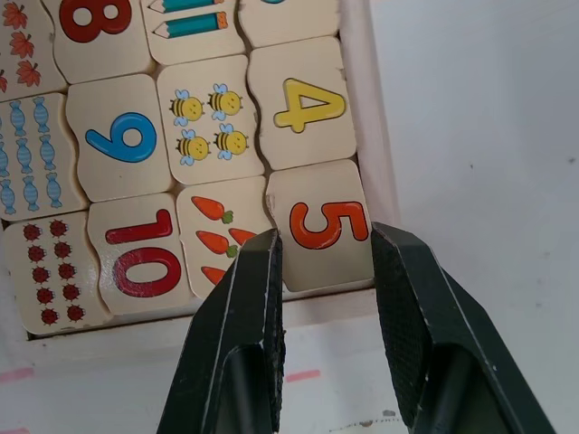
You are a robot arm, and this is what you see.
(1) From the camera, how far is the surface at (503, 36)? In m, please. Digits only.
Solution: 0.102
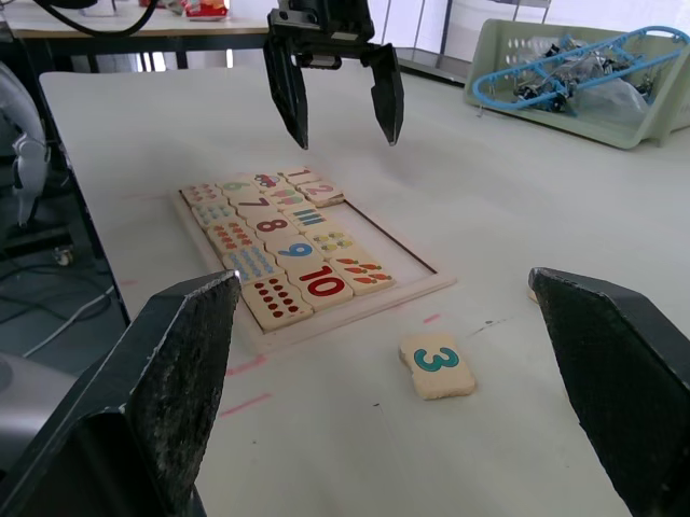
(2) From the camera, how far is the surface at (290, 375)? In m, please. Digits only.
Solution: 0.191
